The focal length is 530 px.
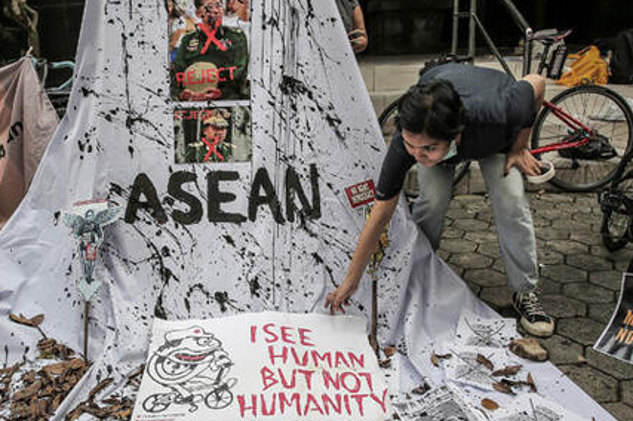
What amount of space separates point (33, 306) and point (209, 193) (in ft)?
3.61

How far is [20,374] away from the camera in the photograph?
231cm

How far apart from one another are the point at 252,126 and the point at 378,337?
1.23m

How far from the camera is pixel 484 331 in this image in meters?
2.84

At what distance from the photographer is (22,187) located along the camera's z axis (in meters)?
4.16

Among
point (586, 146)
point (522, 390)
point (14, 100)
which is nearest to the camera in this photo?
point (522, 390)

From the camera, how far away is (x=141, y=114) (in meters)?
2.58

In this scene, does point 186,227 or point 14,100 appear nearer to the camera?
point 186,227

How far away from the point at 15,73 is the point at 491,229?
403 centimetres

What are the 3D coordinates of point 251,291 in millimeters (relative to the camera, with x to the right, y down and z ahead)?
(-342, 416, 2673)

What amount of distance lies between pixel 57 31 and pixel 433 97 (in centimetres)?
630

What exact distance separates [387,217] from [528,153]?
0.94 m

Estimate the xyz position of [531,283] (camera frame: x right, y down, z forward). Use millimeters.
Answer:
(1136, 400, 2979)

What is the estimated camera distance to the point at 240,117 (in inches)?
104

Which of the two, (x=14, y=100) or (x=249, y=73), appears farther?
(x=14, y=100)

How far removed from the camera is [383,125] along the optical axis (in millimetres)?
5736

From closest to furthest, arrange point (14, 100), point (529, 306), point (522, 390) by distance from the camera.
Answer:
point (522, 390)
point (529, 306)
point (14, 100)

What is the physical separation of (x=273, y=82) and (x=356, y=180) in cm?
65

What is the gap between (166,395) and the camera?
2.18 meters

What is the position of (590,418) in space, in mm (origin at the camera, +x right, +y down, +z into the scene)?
(1086, 840, 2231)

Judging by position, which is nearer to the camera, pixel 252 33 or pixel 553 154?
pixel 252 33

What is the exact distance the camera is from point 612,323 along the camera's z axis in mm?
2882

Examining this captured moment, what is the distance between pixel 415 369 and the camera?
8.26 feet
